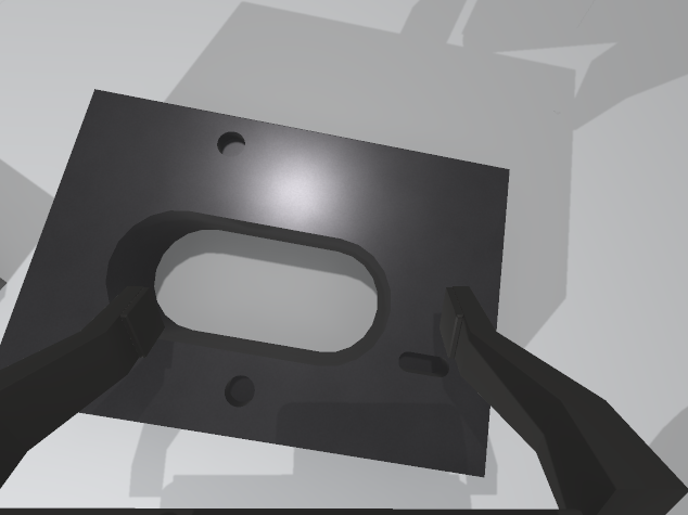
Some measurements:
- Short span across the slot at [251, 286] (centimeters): 5
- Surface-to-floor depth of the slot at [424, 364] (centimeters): 1
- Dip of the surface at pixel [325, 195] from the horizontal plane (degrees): 0
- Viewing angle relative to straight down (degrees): 8
